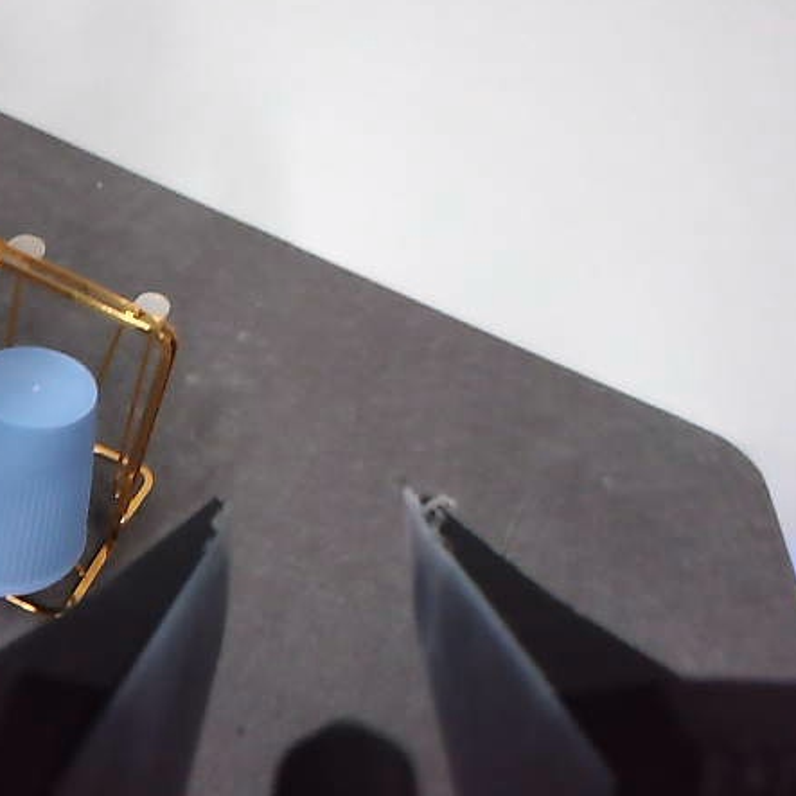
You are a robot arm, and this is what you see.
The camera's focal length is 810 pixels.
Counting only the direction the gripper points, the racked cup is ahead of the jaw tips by 8 inches.
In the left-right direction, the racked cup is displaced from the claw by 6 inches to the left.
